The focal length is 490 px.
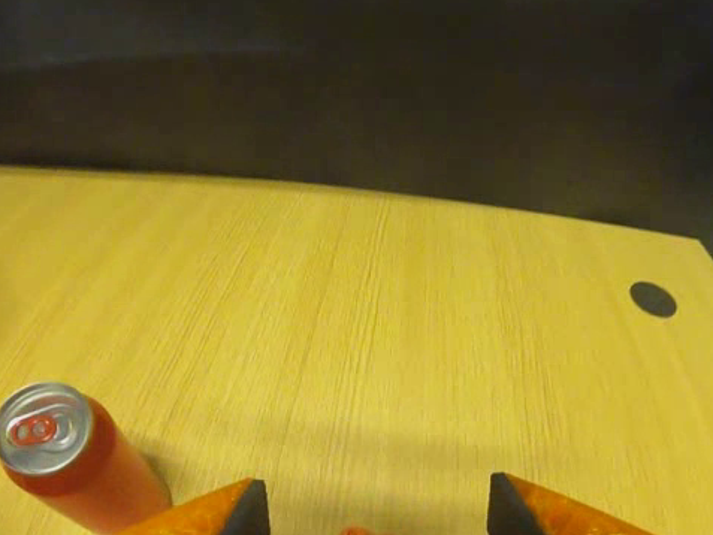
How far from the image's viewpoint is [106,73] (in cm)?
41.1

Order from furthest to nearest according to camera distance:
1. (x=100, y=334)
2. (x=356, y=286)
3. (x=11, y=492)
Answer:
(x=356, y=286), (x=100, y=334), (x=11, y=492)

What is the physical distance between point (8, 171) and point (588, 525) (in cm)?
72.4

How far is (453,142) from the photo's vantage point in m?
0.453

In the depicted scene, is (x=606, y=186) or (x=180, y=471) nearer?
(x=180, y=471)

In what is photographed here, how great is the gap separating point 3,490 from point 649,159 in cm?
65.9

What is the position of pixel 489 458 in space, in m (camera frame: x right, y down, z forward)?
(0.086, 0.140, 0.279)

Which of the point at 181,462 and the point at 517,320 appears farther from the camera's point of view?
the point at 517,320

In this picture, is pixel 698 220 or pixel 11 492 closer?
pixel 11 492

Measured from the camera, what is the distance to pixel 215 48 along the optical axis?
0.391 m

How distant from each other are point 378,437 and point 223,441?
0.331 feet

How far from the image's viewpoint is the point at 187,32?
1.242ft

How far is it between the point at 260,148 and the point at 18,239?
0.282 meters

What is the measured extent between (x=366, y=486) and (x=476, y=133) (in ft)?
1.206

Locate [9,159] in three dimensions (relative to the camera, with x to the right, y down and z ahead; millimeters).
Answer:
(-440, -158, 472)

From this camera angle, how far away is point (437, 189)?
0.502 meters

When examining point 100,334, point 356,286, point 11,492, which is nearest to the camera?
point 11,492

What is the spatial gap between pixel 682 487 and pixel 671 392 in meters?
0.104

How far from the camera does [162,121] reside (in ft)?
1.489

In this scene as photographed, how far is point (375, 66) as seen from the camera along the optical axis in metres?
0.395

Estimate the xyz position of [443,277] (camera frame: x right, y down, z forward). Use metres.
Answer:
(0.081, 0.010, 0.438)

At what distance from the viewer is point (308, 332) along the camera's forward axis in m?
0.368

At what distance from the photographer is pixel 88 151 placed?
0.487 meters
